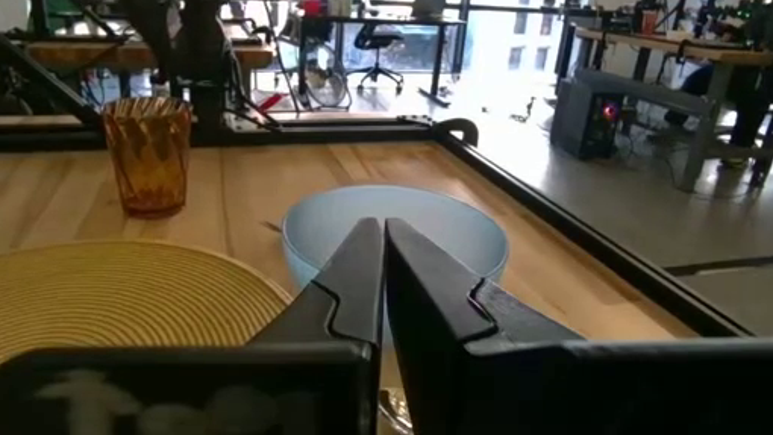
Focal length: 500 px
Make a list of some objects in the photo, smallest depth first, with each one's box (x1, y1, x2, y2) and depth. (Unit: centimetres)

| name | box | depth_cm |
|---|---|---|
| light blue bowl | [282, 185, 509, 291] | 42.2 |
| amber glass cup | [102, 97, 191, 218] | 47.9 |
| wooden workbench | [26, 41, 273, 71] | 159.4 |
| black computer tower | [550, 79, 624, 159] | 315.5 |
| black desk | [297, 17, 465, 108] | 381.5 |
| black office chair | [349, 24, 403, 92] | 423.4 |

